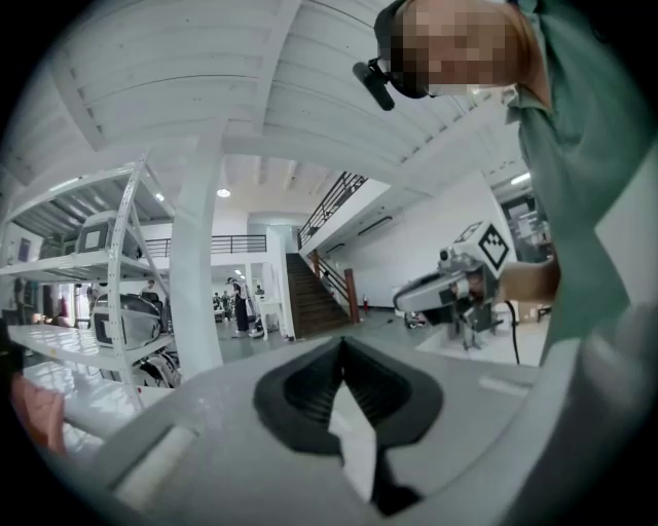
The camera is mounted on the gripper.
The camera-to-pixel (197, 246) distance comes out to eighty-one centimetres.
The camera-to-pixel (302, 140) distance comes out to one hundred thirty-six centimetres.
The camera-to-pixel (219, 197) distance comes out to five hundred twenty-two centimetres.
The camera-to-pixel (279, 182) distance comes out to six hundred one centimetres.
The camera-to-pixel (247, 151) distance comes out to one hundred twenty-five centimetres.
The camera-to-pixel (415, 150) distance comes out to one hundred seventy-eight centimetres.
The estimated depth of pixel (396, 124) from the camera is one hundred thirty-nine centimetres.
